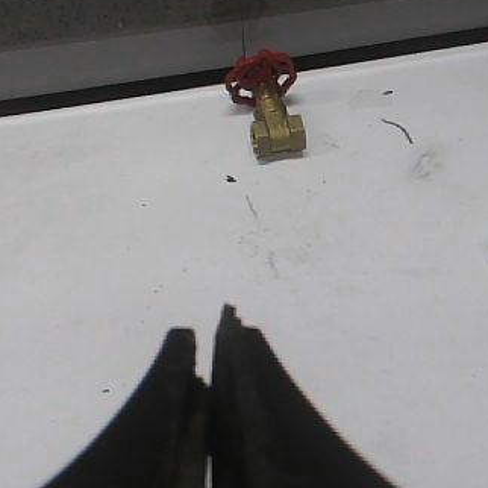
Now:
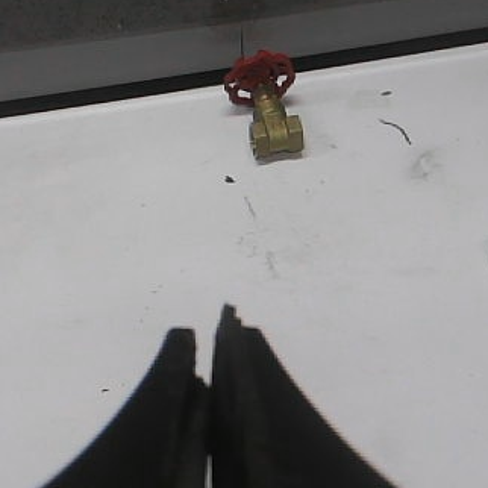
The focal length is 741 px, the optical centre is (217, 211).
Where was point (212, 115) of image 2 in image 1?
[214, 115]
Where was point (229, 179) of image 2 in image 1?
[230, 179]
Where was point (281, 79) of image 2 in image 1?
[282, 78]
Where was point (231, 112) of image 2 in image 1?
[232, 112]
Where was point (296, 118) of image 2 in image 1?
[297, 118]
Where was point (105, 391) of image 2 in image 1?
[105, 392]
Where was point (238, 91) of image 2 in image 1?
[239, 90]
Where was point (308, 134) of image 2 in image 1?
[310, 133]
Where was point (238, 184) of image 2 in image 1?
[239, 183]
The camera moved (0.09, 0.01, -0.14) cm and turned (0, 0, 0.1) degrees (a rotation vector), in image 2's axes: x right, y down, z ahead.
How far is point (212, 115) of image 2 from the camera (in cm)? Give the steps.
In image 1: (214, 115)
Lens distortion: small
Corrected for the turn = (214, 115) rotated by (0, 0, -0.1) degrees = (214, 115)
Parallax in x = 214 - 212 = 2 px, too small to triangulate
Depth ~ 54.5 cm
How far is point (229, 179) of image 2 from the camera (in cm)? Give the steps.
In image 1: (230, 179)
Lens distortion: small
Corrected for the turn = (230, 179) rotated by (0, 0, -0.1) degrees = (230, 179)
Parallax in x = 230 - 229 = 1 px, too small to triangulate
Depth ~ 49.2 cm
